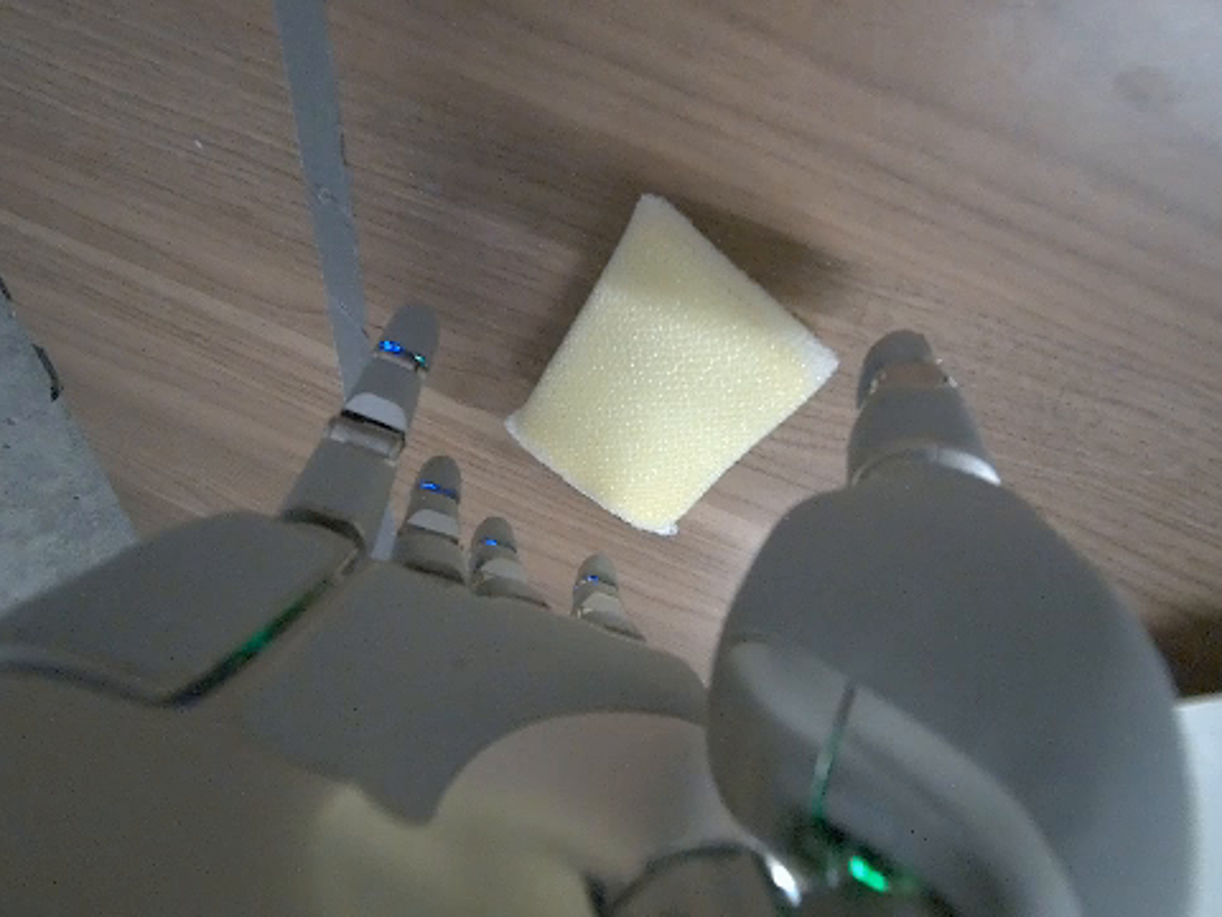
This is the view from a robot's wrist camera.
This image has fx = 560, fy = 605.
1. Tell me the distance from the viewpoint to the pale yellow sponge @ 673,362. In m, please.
Maybe 0.177 meters.
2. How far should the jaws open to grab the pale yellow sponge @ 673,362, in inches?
Around 2.7 inches, I'd say.
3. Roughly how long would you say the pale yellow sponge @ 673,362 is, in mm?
It comes to about 97 millimeters.
